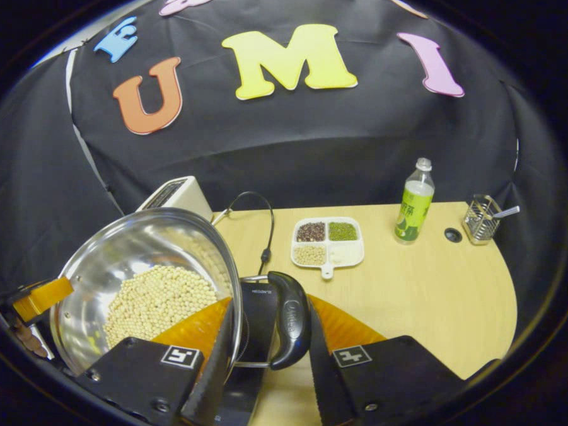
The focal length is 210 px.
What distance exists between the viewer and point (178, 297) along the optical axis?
18.4 cm

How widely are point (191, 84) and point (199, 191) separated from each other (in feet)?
1.34

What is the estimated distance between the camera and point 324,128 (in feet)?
1.79

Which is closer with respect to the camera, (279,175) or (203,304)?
(203,304)

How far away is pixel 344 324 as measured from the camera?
96 mm

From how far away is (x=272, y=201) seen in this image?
69.9 cm

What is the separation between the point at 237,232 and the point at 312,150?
13.99 inches

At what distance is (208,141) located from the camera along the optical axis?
58.2 centimetres

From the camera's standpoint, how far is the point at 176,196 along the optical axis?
0.42m

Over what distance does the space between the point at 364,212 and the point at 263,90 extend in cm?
49.0

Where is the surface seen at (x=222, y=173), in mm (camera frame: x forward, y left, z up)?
(644, 205, 152)

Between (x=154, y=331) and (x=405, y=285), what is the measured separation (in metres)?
0.41

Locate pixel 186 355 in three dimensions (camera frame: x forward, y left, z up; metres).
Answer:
(0.058, 0.039, -0.069)

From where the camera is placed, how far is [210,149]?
1.959ft

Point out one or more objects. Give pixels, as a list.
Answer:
- cooktop (255, 341)

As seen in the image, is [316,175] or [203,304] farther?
[316,175]

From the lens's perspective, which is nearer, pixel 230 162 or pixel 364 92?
pixel 364 92

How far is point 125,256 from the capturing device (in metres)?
0.21
